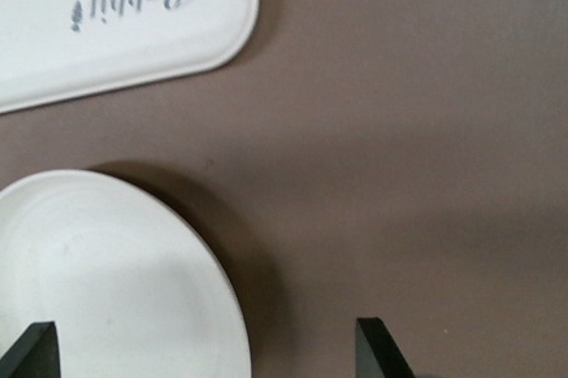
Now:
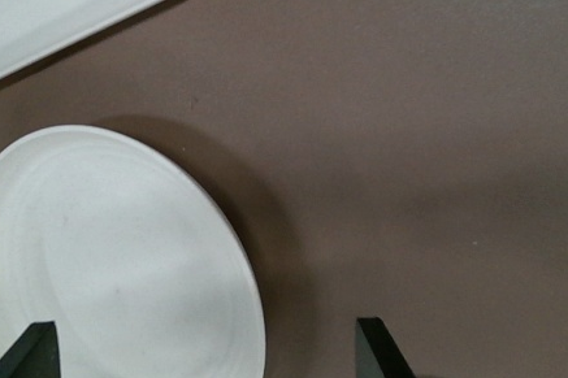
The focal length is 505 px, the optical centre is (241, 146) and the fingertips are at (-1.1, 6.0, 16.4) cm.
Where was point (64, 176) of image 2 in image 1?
[69, 209]
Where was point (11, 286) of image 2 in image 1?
[2, 303]
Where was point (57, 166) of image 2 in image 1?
[64, 200]
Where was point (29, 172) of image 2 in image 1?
[37, 200]
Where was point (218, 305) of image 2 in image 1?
[205, 343]
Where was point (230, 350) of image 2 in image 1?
out of view
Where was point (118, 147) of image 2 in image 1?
[127, 194]
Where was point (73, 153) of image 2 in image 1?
[83, 191]
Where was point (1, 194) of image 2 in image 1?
[7, 217]
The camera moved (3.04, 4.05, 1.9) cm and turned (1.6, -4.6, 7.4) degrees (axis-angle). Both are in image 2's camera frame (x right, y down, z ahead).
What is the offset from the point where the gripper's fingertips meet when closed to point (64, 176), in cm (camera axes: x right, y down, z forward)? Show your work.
In image 1: (69, 209)
Lens distortion: small
Corrected for the turn = (69, 209) rotated by (-1.6, 4.6, -7.4) degrees = (123, 240)
Parallax in y = 240 - 176 = 64 px
Pixels from centre = 240 - 146 = 94 px
Depth = (focal length * move down - pixels from centre * move ahead) / parallax = (505 * 4.05 - 94 * 1.9) / 64 = (2045.25 - 178.6) / 64 = 1866.65 / 64 = 29.2 cm
Right of the camera = (x - centre x) * depth / focal length = (64 - 241) * 29.2 / 505 = -10.2 cm
Down from the camera = (y - centre y) * depth / focal length = (176 - 146) * 29.2 / 505 = 1.7 cm
Offset = (right, down, depth) - fingertips = (-10.2, 1.7, 29.2) - (-1.1, 6.0, 16.4) = (-9.1, -4.3, 12.8) cm
Is that point where the fingertips would close? no
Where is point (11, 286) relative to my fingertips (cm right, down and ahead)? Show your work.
In image 1: (2, 303)
Lens distortion: small
Corrected for the turn = (2, 303) rotated by (-1.6, 4.6, -7.4) degrees = (70, 340)
Parallax in x = 70 - 11 = 59 px
Pixels from centre = 70 - 241 = -171 px
Depth = (focal length * move right - pixels from centre * move ahead) / parallax = (505 * 3.04 - (-171) * 1.9) / 59 = (1535.2 - (-324.9)) / 59 = 1860.1 / 59 = 31.5 cm
Right of the camera ~ -14.5 cm
Down from the camera ~ 8.8 cm
Offset = (right, down, depth) - fingertips = (-14.5, 8.8, 31.5) - (-1.1, 6.0, 16.4) = (-13.4, 2.8, 15.1) cm
Is that point where the fingertips would close? no
